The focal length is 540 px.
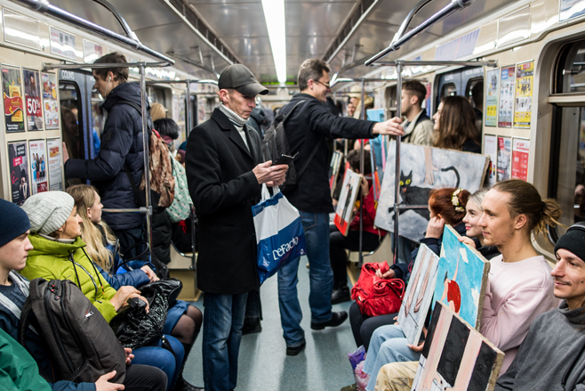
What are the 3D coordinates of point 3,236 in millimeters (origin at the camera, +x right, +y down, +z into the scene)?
(-1154, 165, 2139)

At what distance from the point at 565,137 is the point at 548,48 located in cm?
51

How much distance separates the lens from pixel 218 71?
437 inches

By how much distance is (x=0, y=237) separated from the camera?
2137 mm

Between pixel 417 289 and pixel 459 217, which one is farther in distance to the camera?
pixel 459 217

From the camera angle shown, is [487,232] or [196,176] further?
[196,176]

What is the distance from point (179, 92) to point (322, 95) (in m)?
6.17

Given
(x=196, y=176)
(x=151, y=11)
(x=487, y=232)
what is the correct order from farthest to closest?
(x=151, y=11) > (x=196, y=176) > (x=487, y=232)

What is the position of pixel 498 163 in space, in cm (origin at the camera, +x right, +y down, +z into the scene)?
(142, -22, 372)

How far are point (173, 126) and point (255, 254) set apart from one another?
3597 millimetres

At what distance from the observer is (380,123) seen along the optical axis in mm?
3398

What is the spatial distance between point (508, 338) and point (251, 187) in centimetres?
141

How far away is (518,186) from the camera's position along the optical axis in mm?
2336

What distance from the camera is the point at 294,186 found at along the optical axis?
400 cm

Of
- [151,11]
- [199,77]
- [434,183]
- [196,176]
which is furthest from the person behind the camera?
[199,77]

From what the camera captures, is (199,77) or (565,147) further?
(199,77)

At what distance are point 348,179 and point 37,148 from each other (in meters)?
2.62

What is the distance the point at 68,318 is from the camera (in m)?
2.14

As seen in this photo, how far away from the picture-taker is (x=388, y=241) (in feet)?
16.9

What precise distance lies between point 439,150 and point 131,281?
7.43ft

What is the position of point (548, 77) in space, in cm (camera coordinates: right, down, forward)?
(148, -67, 312)

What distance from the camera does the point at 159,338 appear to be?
2.86m

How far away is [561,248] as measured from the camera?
188 centimetres
